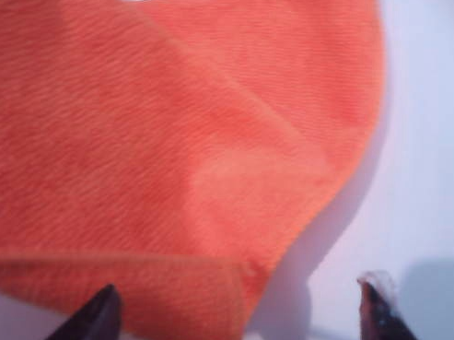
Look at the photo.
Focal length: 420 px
Is the cloth located at (185,130) beyond where the jaws end up after a 4 cm advance along their pointing direction? Answer: yes
Before grasping the cloth located at (185,130), should you move the gripper right? Answer: no
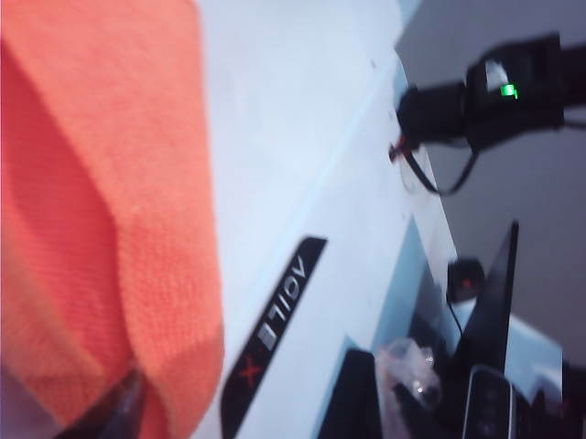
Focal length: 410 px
Is the cloth located at (102,210) beyond where the jaws end up after a 2.3 cm advance along their pointing direction? Answer: yes
Before grasping the cloth located at (102,210), should you move the gripper right? Answer: no
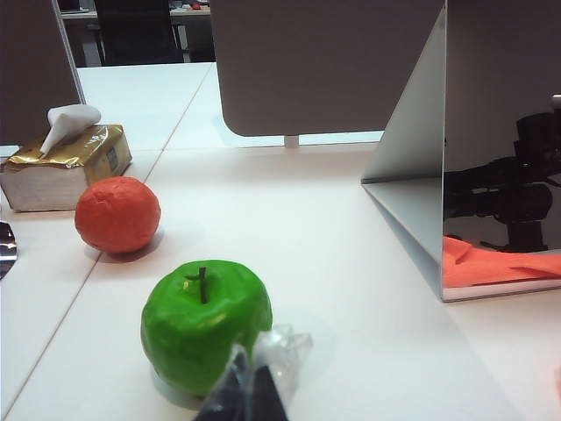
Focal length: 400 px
Is the tissue box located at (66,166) beyond where the jaws end up after a 76 cm advance along their pointing direction? Answer: no
Before grasping the tissue box, should you move the gripper right? Answer: no
